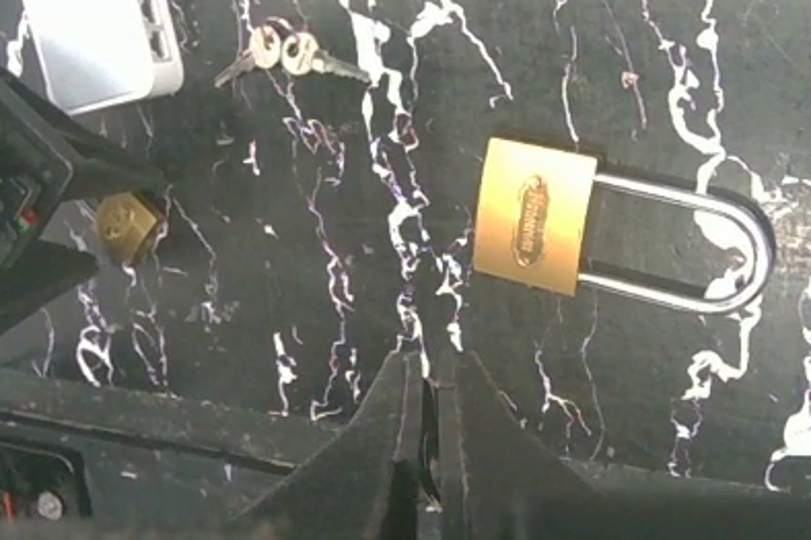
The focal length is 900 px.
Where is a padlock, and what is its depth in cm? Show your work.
Position in the image: (538, 182)
Opposite edges: (478, 205), (773, 264)
Apparent size = sqrt((773 - 478)^2 + (264 - 205)^2) = 301 px
Real size: about 11.5 cm
Depth = focal length * real size / apparent size = 900 * 11.5 / 301 = 34.4 cm
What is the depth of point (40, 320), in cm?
52.1
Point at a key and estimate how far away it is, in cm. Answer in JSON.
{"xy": [301, 54], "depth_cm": 39.4}
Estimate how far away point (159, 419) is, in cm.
50.3
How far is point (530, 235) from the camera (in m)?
0.356
